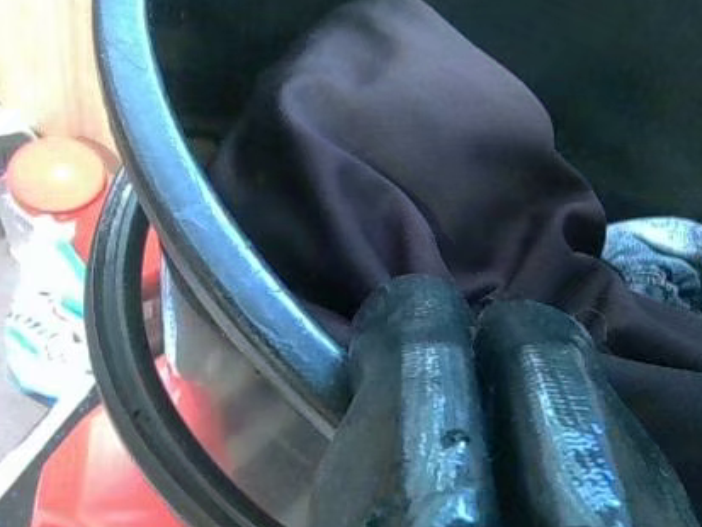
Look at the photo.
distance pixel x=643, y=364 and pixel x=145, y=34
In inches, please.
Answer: About 5.8 inches apart.
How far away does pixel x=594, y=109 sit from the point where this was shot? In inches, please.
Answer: 14.4 inches.
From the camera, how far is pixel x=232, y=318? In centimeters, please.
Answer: Roughly 10.7 centimeters from the viewpoint.
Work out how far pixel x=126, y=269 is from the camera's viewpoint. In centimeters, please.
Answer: That's 21.0 centimeters.
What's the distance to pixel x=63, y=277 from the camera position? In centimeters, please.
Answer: That's 83.2 centimeters.
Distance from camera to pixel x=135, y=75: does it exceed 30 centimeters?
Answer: no
